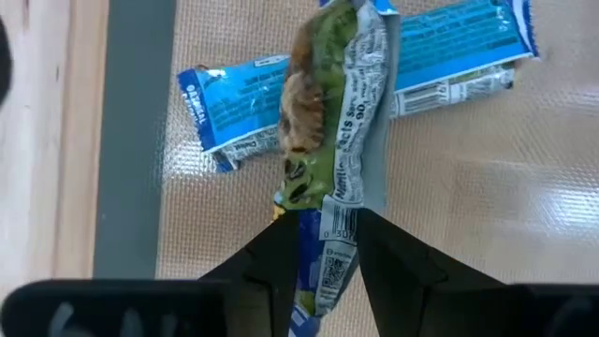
**Question:** I need the actual distance from the green-and-white wrapped bar located at column 332, row 159 to the blue bar located at column 445, row 51, not the on-screen one.
**Answer:** 5.9 cm

**Question:** Tell which is farther away: the blue bar located at column 445, row 51 or the surface at column 502, row 190.
**Answer:** the surface at column 502, row 190

**Question:** Give the depth of the surface at column 147, row 211 relative to the camera.
**Answer:** 12.4 cm

**Question:** How far from the camera would you say the green-and-white wrapped bar located at column 332, row 159 is?
**Answer:** 9.8 cm

**Question:** distance from camera to the surface at column 434, row 64?
**Answer:** 10.9 cm

